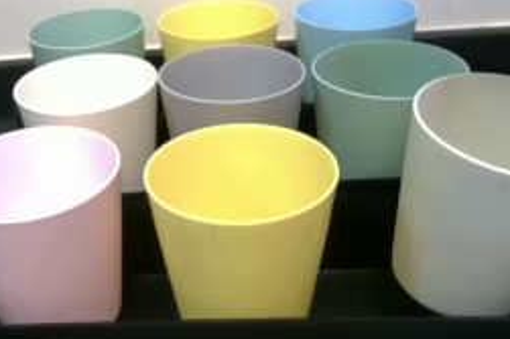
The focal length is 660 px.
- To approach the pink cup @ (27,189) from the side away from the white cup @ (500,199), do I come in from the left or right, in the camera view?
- left
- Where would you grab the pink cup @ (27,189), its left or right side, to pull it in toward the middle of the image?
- right
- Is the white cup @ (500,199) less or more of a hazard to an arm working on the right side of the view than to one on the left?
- more
